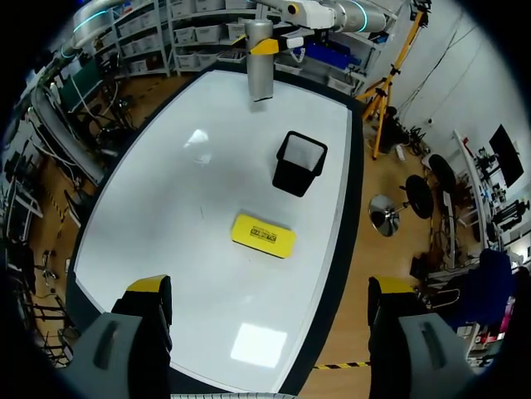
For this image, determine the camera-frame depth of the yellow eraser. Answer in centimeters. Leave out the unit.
29.8
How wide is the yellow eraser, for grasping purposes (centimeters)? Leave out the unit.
4.8
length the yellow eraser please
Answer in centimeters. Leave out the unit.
11.1
